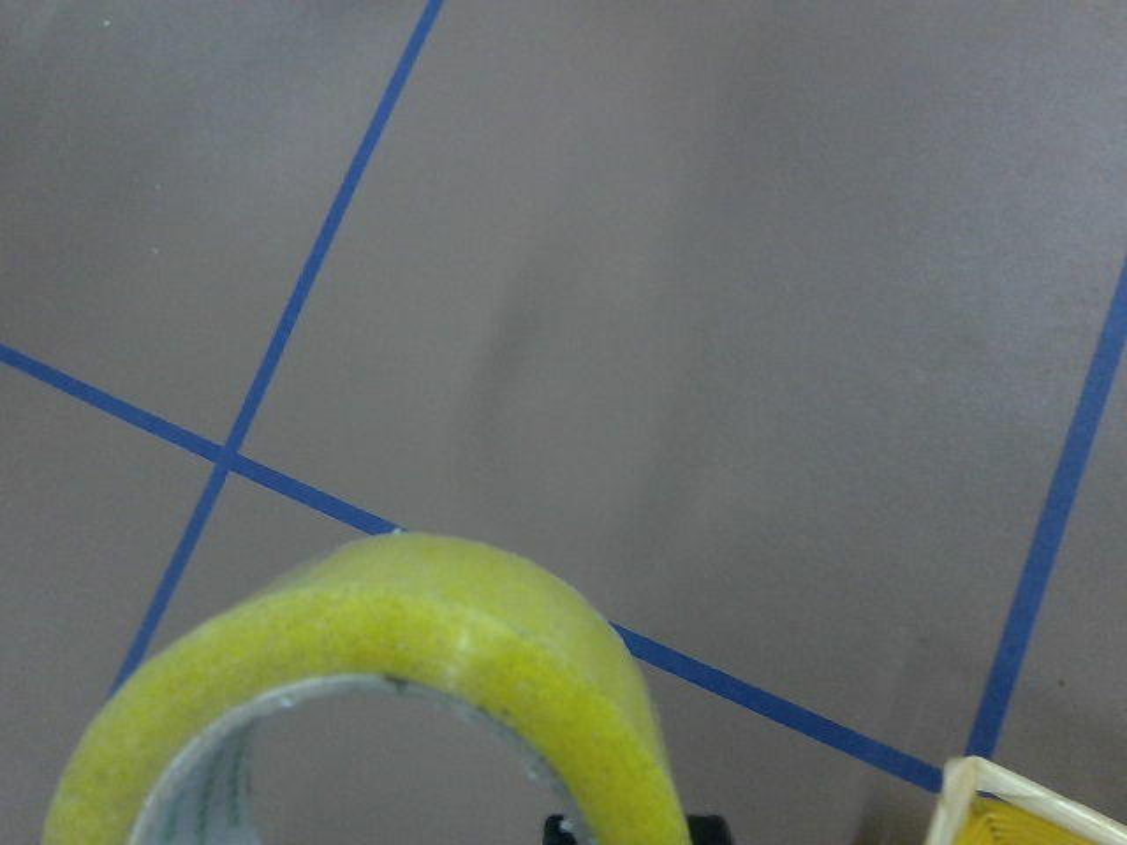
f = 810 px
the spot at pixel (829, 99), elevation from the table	0.0 centimetres
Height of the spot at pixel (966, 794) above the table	6.4 centimetres
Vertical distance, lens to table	38.8 centimetres
